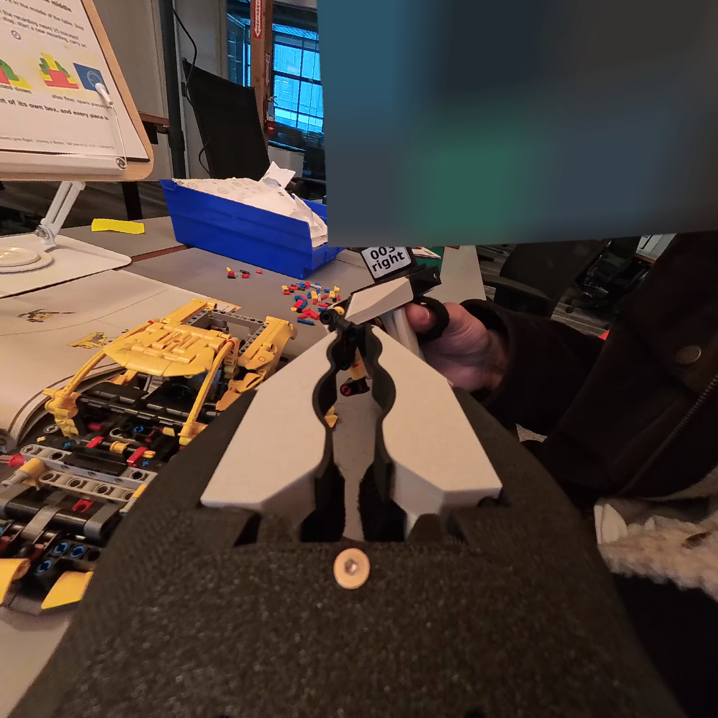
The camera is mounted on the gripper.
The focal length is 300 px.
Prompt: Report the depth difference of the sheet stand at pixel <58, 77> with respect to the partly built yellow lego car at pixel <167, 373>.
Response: 0.137 meters

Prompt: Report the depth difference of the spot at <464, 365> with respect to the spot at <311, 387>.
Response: 0.169 meters

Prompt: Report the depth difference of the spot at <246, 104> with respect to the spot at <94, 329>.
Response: 1.028 meters

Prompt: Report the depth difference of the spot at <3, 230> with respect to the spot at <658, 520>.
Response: 1.530 meters

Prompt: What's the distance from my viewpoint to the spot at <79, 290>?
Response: 0.367 meters

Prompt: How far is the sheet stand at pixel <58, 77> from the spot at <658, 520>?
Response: 0.714 meters

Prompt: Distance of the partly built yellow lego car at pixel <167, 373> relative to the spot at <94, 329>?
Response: 0.190 meters

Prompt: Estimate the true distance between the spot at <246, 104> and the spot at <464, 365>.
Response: 1.671 meters

